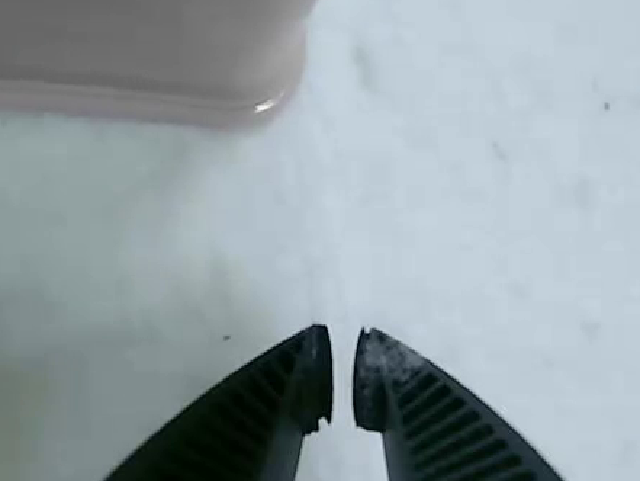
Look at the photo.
camera range to pixel (231, 80) - 6 inches.
camera-to-pixel (582, 368) distance - 7 inches.
depth at pixel (542, 96) - 7 inches.
depth reading for pixel (360, 207) - 7 inches.
pixel (282, 441) depth - 4 inches.
